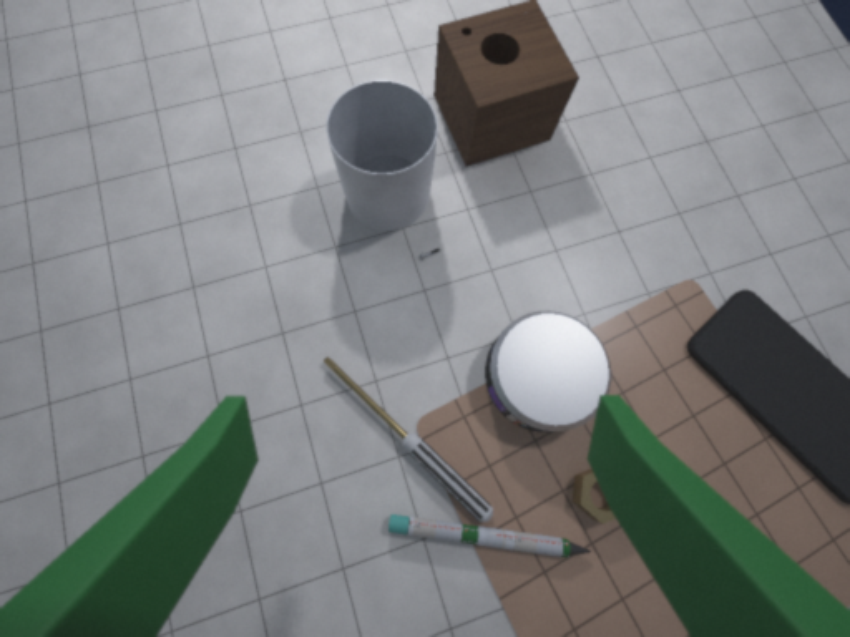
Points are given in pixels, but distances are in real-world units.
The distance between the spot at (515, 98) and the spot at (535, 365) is 0.194 m.
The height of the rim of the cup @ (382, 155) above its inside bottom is 0.082 m.
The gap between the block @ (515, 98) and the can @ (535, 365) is 0.146 m.
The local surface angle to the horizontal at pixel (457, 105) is 90°.
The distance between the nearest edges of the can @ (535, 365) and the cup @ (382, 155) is 0.116 m.
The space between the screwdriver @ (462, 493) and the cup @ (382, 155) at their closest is 0.113 m.
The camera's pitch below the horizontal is 75°.
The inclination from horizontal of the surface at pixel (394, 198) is 89°.
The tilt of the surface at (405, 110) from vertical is 1°.
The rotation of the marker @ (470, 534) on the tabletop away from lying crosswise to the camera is 8°.
